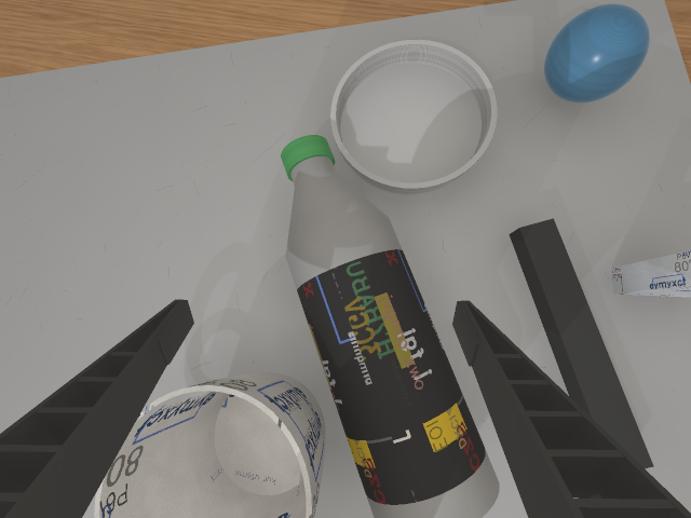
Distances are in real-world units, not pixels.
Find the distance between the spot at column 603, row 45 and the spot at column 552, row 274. 12.7 centimeters.
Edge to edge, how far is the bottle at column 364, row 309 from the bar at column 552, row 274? 6.2 centimeters.
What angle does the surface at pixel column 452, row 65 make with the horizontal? 83 degrees.
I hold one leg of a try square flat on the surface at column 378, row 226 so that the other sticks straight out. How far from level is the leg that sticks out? 45 degrees.
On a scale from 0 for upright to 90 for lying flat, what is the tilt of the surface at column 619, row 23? 83 degrees.
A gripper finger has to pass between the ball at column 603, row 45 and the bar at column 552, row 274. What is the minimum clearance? 7.8 centimeters.
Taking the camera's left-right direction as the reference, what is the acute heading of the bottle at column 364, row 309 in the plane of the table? 70 degrees.
